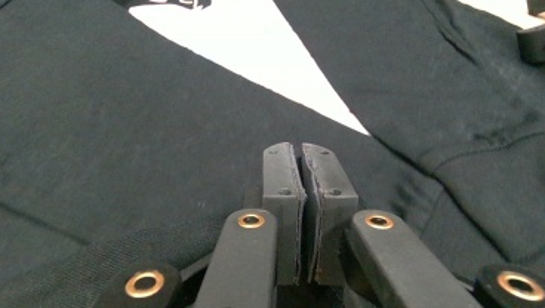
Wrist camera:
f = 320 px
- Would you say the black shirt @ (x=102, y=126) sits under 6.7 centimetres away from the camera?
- no
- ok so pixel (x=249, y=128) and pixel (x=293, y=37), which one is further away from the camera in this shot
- I think pixel (x=293, y=37).
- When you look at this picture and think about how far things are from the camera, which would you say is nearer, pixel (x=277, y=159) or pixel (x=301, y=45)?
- The closer one is pixel (x=277, y=159).
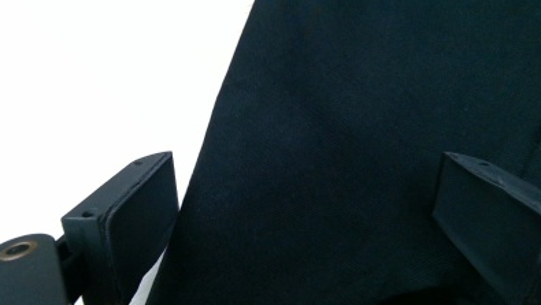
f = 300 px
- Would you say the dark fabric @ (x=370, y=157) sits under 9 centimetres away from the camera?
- no
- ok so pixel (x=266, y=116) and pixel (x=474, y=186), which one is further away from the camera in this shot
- I think pixel (x=266, y=116).
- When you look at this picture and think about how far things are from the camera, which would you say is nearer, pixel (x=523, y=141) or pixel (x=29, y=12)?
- The closer one is pixel (x=523, y=141).
